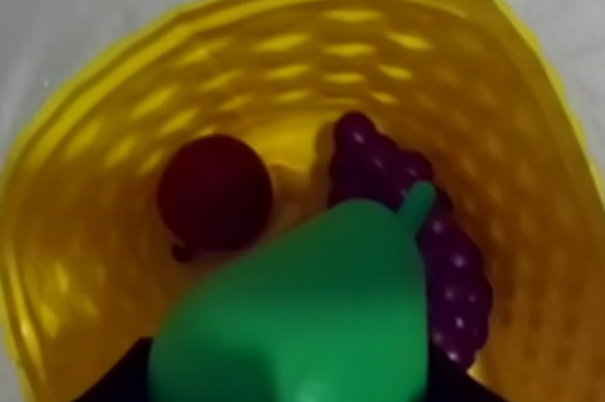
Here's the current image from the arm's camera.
[INFO] breadth of the small red fruit: 1.9 in
[INFO] lens-to-small red fruit distance: 8.4 in
